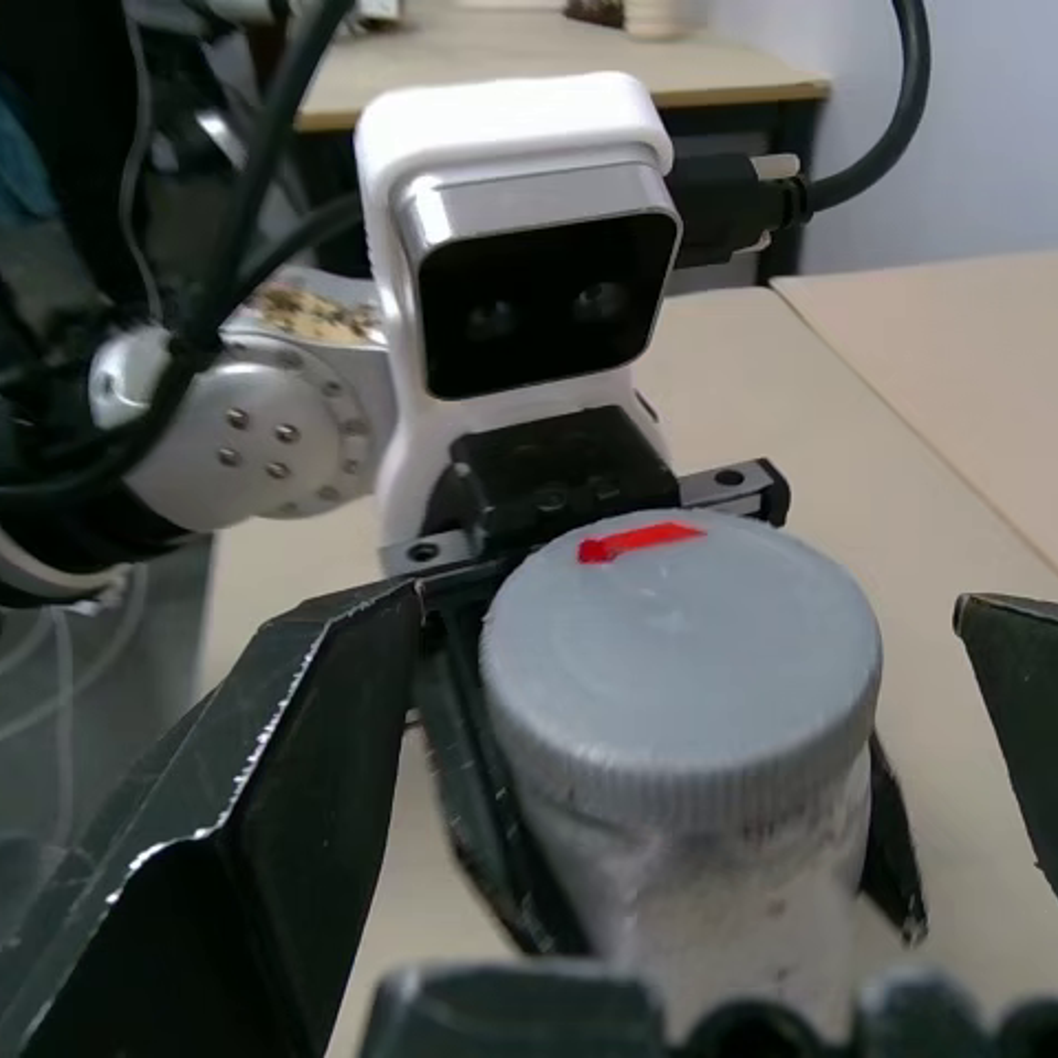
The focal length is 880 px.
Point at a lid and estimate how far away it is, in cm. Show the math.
Location: (684, 660)
Endpoints: (483, 671), (880, 671)
Size in pixels = 880 - 483 = 397 px
True size ≈ 4.4 cm
Distance = focal length * true size / size in pixels = 880 * 4.4 / 397 = 9.8 cm
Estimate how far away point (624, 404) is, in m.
0.170
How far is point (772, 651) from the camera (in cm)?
9.6
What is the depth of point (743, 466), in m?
0.172
